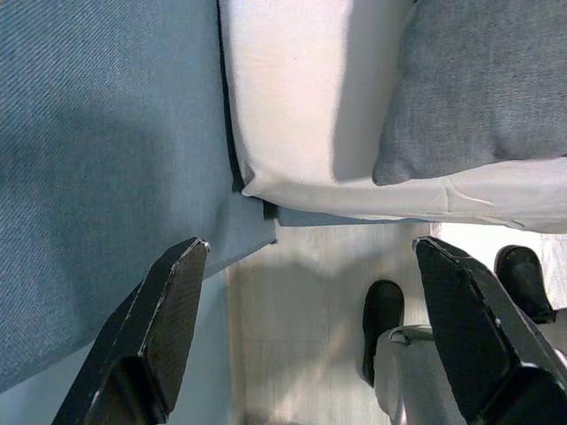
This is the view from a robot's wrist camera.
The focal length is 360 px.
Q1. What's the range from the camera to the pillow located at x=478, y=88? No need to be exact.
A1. About 8 in from the camera.

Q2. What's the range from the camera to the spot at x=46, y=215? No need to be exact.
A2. About 5 in from the camera.

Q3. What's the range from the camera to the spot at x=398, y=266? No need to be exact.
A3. About 27 in from the camera.

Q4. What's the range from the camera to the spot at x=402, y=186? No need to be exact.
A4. About 11 in from the camera.

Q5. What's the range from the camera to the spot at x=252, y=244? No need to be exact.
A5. About 18 in from the camera.

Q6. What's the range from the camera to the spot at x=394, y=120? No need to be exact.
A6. About 10 in from the camera.

